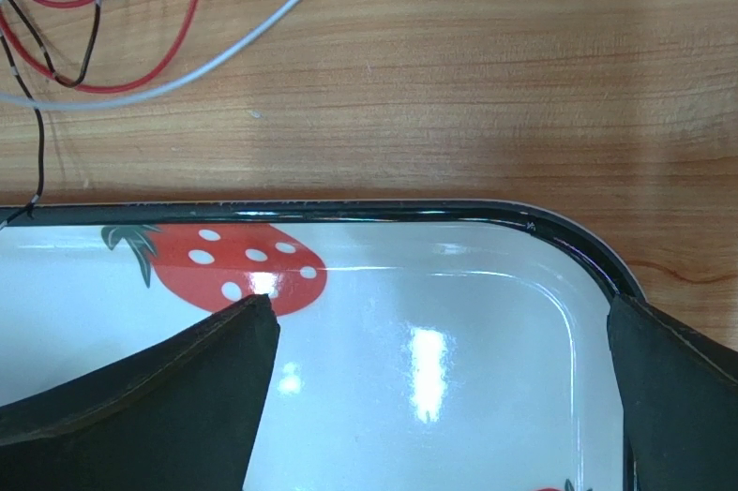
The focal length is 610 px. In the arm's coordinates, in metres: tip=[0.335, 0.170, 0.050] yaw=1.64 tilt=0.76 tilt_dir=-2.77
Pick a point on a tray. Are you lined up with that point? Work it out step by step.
Tray: pixel (439, 471)
Going straight down, the gripper lands at: (469, 285)
Error right in the image ≈ -0.011 m
Error up in the image ≈ -0.063 m
Image right, in the arm's axes = (cos(yaw), sin(yaw)) = (cos(1.64), sin(1.64)) = (-0.069, 0.998)
Image up, in the arm's axes = (-sin(yaw), cos(yaw)) = (-0.998, -0.069)
Move = error right × image right + error up × image up = -0.011 × (-0.069, 0.998) + (-0.063) × (-0.998, -0.069) = (0.064, -0.007) m
Target = tip + move = (0.335, 0.170) + (0.064, -0.007) = (0.399, 0.163) m
Length of the move = √(0.064² + (-0.007)²) = 0.064 m
Lined up (within 0.02 m)? 0.064 ≥ 0.02, so no
